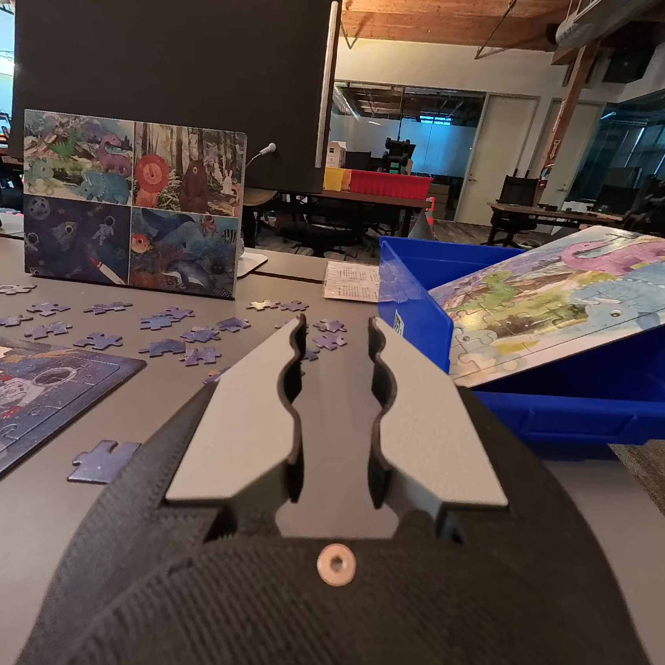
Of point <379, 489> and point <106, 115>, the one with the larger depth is point <106, 115>.
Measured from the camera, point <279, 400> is 9 centimeters away.
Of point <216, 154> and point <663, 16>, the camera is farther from point <663, 16>.
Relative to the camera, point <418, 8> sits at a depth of 497 centimeters.
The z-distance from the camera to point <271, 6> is 45 centimeters.
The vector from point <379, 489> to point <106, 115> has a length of 63 centimeters.
